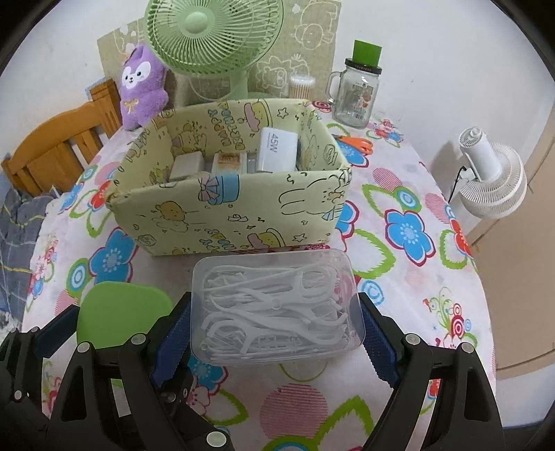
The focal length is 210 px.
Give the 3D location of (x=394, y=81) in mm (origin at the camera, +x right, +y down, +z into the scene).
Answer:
(308, -406, 381)

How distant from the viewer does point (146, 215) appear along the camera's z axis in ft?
0.474

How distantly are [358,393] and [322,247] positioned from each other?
15.3 cm

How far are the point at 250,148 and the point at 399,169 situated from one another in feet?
0.813

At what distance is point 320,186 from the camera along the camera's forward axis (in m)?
0.146

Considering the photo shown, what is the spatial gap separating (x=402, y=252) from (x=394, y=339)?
0.594ft

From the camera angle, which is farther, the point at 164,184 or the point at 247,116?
the point at 247,116

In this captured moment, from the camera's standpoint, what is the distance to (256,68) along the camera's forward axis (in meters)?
0.383

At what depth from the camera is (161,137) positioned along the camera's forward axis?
0.706 ft

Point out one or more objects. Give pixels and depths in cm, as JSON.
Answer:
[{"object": "worktop", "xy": [399, 243], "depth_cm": 22.6}, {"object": "floss-pick box", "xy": [278, 305], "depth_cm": 10.7}, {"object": "fabric storage box", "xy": [239, 194], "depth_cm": 14.0}]

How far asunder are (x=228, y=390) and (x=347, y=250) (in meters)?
0.179

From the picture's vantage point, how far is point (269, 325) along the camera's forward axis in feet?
0.332

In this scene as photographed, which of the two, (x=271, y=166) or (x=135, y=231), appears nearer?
(x=135, y=231)

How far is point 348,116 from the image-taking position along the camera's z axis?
356 millimetres

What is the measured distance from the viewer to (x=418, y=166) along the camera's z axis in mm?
321

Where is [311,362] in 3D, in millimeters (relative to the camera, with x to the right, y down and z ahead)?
(31, 107, 159)

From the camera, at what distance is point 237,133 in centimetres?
24.7

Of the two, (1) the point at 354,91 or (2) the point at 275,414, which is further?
(1) the point at 354,91
